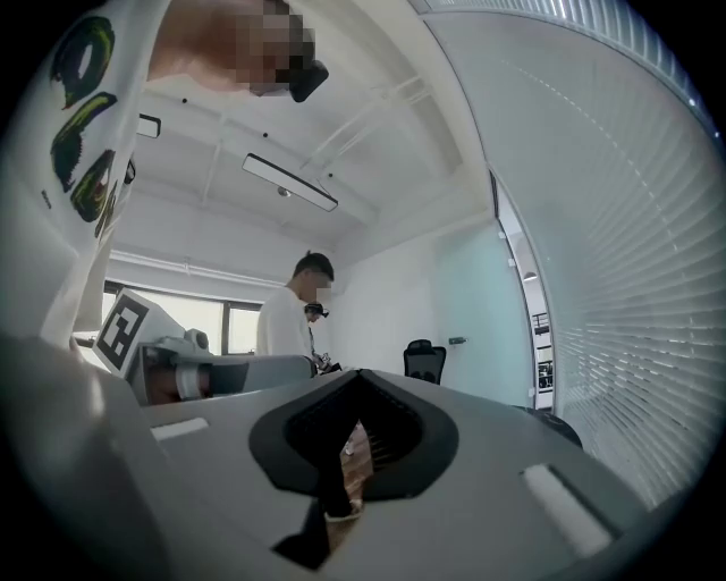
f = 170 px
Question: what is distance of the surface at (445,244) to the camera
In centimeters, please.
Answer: 218.6 centimeters, roughly.

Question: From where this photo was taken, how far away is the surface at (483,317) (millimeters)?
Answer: About 1729 millimeters.

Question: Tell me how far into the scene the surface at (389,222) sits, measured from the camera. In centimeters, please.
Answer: Roughly 295.3 centimeters from the viewpoint.

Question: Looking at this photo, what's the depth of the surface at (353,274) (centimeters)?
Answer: About 331.6 centimeters.

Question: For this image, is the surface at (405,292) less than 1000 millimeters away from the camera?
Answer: nope

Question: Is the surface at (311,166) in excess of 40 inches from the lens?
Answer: yep

